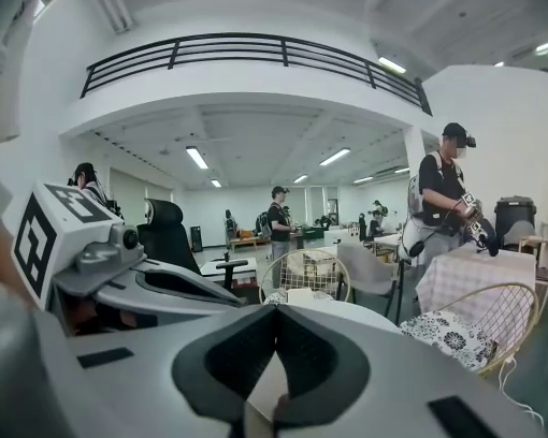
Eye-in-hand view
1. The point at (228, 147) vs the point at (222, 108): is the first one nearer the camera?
no
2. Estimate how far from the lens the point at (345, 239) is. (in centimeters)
441 centimetres
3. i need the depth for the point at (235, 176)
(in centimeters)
517 centimetres
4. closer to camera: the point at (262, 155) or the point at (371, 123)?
the point at (371, 123)
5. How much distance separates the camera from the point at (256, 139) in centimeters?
319 centimetres
